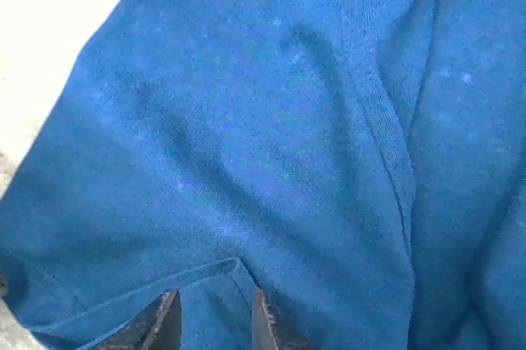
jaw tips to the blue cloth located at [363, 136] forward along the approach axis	4.9 cm
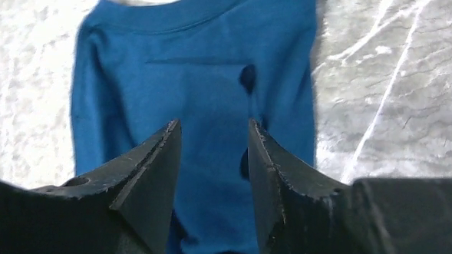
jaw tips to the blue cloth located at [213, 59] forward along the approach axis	8.9 cm
